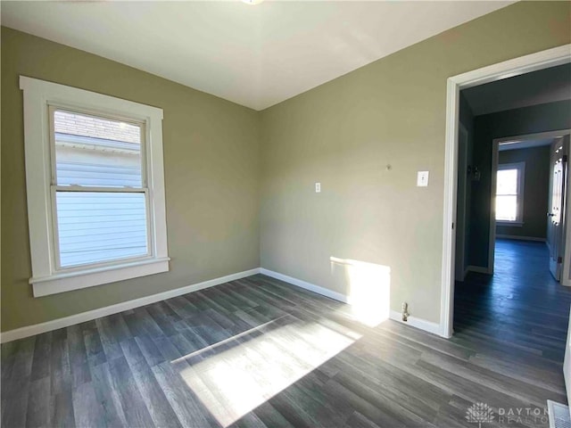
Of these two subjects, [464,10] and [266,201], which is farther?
[266,201]

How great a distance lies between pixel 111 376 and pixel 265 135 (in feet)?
11.0

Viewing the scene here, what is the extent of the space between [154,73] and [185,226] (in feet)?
5.99

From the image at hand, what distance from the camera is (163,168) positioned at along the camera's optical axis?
2.88 meters

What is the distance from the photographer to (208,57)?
95.7 inches

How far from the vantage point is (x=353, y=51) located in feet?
7.63

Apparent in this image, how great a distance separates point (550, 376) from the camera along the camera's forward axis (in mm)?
1630

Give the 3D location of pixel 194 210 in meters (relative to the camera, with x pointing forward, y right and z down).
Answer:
(3.21, -1.22, -0.04)

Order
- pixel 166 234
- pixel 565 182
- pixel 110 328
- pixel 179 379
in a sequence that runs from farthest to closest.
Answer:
pixel 565 182, pixel 166 234, pixel 110 328, pixel 179 379

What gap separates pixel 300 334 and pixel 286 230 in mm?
1647

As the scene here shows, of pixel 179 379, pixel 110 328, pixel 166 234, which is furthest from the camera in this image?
pixel 166 234

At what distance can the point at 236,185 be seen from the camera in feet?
12.1

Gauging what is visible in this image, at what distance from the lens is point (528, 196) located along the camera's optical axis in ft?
22.5

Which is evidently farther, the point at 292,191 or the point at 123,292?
the point at 292,191

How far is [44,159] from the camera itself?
2.18 metres

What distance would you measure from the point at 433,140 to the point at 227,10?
1993 millimetres

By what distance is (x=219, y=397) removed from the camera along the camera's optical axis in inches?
59.2

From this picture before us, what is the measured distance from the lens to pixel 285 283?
354 centimetres

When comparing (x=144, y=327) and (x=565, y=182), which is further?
(x=565, y=182)

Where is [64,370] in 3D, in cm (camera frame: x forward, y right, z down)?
(175, -161, 114)

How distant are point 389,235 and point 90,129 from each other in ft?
10.7

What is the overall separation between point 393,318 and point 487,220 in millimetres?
2784

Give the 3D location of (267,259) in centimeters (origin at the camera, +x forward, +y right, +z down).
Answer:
(394, -30, 75)
